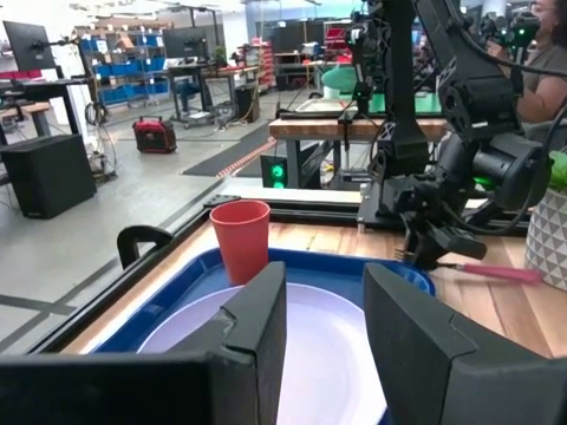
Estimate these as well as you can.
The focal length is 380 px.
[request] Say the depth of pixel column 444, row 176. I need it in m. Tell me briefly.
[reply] Looking through the camera, pixel column 444, row 176 is about 0.473 m away.
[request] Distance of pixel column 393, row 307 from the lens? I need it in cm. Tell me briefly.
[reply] The camera is separated from pixel column 393, row 307 by 7.9 cm.
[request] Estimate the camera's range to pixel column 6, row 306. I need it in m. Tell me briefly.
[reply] The distance from the camera to pixel column 6, row 306 is 1.953 m.
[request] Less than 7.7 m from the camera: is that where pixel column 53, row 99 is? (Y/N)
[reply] Y
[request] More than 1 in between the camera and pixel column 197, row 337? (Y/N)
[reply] Y
